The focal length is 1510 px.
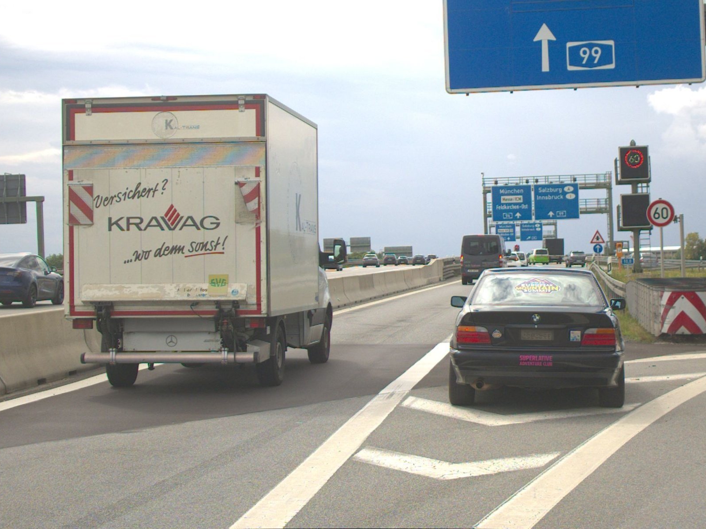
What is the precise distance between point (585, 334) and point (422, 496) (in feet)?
14.5

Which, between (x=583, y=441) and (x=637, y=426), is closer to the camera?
(x=583, y=441)

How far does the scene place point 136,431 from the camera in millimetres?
12897

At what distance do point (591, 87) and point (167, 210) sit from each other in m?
20.2

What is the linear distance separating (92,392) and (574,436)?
6190 millimetres

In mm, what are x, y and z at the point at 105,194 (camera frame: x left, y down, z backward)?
(2487, -698, -15219)

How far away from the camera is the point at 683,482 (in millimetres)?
9986

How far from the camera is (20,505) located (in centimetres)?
916

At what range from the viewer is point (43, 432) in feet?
42.3

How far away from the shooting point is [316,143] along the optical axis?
17926 millimetres

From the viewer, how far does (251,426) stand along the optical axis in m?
13.1

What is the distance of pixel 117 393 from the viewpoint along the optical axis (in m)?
15.4

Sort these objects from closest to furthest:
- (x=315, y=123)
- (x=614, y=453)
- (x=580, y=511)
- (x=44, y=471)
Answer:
(x=580, y=511)
(x=44, y=471)
(x=614, y=453)
(x=315, y=123)

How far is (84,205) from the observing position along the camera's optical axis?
15185mm

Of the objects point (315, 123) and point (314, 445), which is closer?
point (314, 445)

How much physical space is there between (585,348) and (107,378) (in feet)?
16.3

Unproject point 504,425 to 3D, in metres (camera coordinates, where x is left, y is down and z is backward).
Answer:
(-1.32, 1.40, -13.24)

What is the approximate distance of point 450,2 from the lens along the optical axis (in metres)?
33.9

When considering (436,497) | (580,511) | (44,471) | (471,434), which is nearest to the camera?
(580,511)

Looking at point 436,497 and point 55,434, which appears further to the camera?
point 55,434

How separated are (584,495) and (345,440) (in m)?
3.15

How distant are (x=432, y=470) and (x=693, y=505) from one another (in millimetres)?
2125

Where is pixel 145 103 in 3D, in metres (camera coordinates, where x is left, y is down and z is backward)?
(2.06, -1.59, -15.03)
